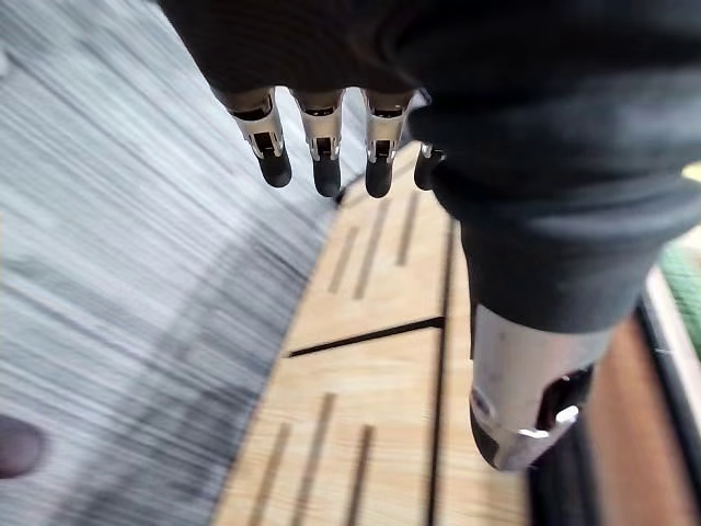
The spot at (41, 49) has a depth from the camera of 689 millimeters.
When the spot at (228, 102) and the spot at (335, 66) are compared by camera distance, the farther is the spot at (228, 102).
Comparing the spot at (188, 386) and the spot at (330, 216), the more distant object is the spot at (330, 216).
distance from the spot at (228, 102) to the spot at (15, 400) is roughly 734 millimeters
In the comparison between the spot at (76, 144) and the spot at (15, 400), the closer to the camera is the spot at (15, 400).
